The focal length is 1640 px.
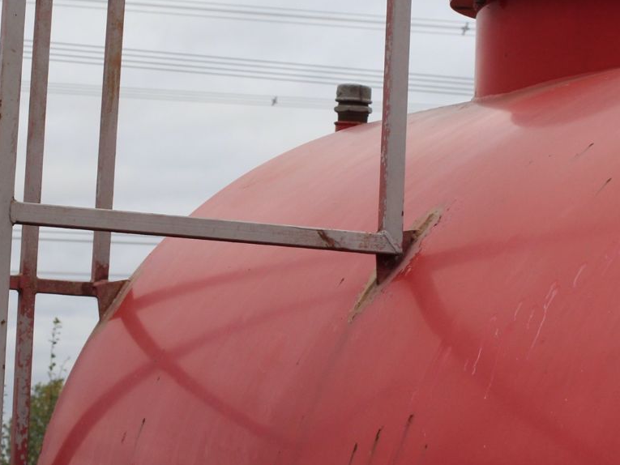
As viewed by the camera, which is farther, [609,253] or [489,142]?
[489,142]

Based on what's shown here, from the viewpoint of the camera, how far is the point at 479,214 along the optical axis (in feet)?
10.2

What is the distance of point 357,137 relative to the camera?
456 centimetres

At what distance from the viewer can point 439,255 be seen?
3092 millimetres

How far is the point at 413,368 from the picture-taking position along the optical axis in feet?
9.48

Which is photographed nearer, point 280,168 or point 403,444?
point 403,444

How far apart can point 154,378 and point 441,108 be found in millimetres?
1078

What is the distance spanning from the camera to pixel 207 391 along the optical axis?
11.9 feet

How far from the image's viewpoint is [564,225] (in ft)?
9.22

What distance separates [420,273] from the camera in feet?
10.2

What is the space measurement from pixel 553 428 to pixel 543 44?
189cm

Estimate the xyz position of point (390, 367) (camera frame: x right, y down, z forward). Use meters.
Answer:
(0.14, 0.24, 2.97)

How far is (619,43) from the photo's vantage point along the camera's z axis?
4009mm

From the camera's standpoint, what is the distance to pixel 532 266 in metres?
2.79

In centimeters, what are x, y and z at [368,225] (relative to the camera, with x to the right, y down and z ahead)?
(13, -1, 358)

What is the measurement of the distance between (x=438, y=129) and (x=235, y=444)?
1.02 metres

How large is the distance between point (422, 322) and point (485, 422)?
39cm

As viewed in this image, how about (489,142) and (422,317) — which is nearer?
(422,317)

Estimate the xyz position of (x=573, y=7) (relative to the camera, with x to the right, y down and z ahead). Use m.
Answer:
(0.65, -0.55, 4.12)

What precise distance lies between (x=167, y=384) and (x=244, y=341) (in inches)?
14.6

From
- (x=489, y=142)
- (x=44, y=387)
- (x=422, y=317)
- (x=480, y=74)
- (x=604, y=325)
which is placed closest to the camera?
(x=604, y=325)

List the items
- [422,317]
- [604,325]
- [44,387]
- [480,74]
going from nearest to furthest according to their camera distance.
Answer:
1. [604,325]
2. [422,317]
3. [480,74]
4. [44,387]

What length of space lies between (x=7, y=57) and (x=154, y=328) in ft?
4.33
